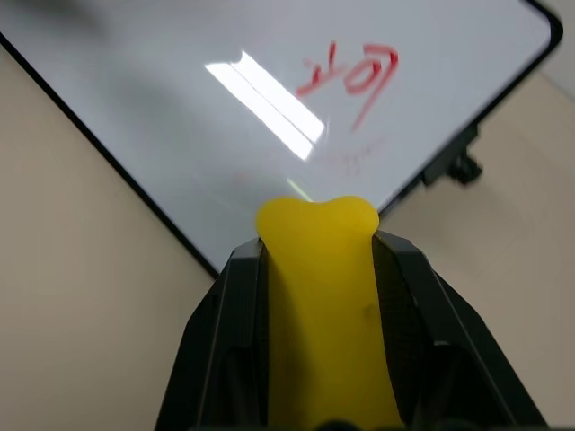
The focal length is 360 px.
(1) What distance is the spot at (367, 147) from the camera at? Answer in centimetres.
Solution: 17.2 cm
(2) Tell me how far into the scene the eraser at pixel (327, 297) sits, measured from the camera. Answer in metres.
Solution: 0.089 m
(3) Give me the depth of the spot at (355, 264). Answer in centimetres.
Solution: 9.4 cm
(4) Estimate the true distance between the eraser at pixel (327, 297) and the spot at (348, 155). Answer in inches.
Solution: 3.9 in
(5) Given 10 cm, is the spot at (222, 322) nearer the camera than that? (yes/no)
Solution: Yes
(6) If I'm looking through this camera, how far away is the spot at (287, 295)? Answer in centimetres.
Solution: 8.9 cm
